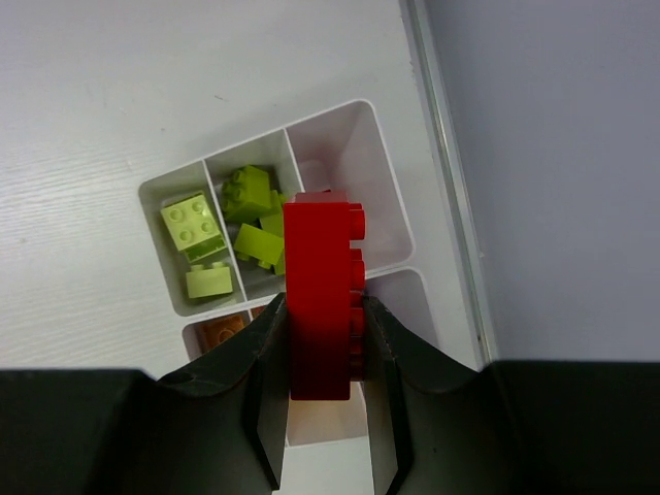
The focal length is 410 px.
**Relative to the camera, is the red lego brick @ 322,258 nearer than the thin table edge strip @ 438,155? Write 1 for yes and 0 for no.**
1

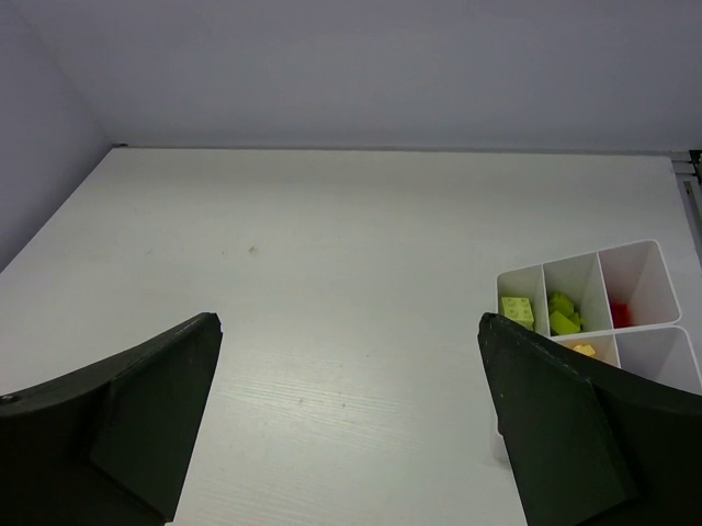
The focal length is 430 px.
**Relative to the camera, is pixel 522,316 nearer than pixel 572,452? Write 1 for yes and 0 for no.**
0

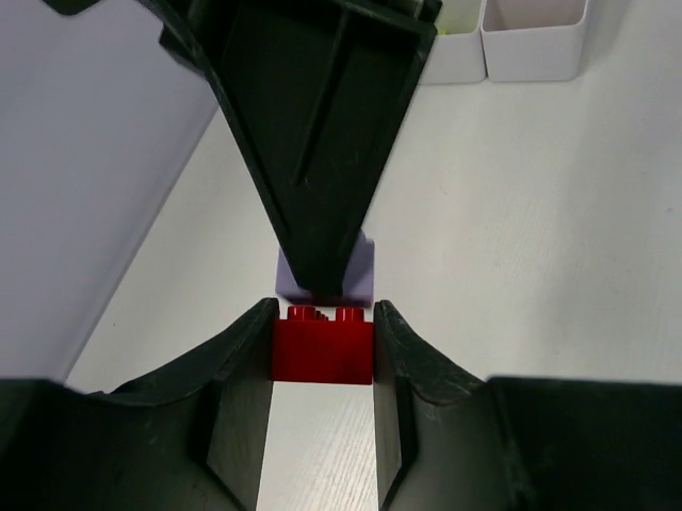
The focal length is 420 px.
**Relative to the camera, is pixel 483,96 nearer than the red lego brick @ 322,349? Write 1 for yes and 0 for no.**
0

